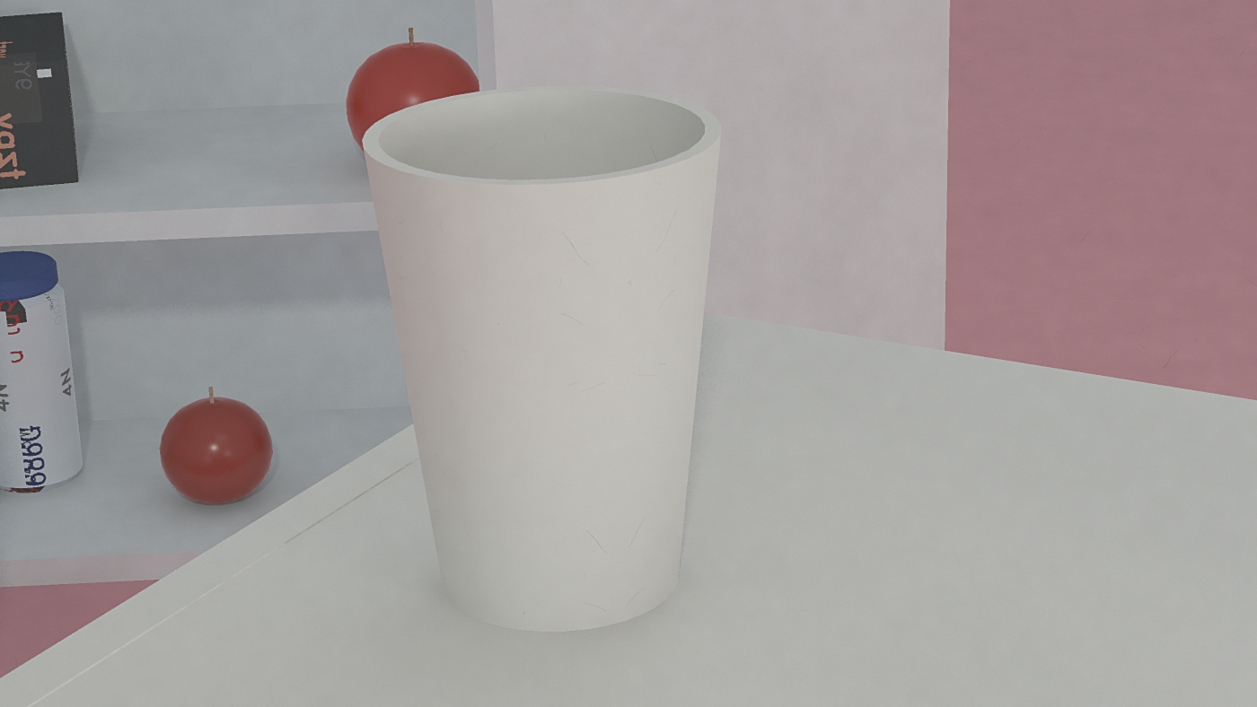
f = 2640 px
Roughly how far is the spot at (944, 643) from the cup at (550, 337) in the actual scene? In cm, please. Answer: 9.4 cm.
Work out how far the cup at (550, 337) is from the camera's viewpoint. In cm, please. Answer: 47.2 cm.
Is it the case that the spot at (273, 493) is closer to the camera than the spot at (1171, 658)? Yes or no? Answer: No.
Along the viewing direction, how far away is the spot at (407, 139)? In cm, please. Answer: 50.5 cm.
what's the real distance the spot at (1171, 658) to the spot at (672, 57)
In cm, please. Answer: 87.3 cm.
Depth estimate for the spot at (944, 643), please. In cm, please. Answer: 49.1 cm.
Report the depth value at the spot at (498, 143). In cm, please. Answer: 51.9 cm.
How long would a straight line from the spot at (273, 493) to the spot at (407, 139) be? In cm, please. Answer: 114.7 cm.
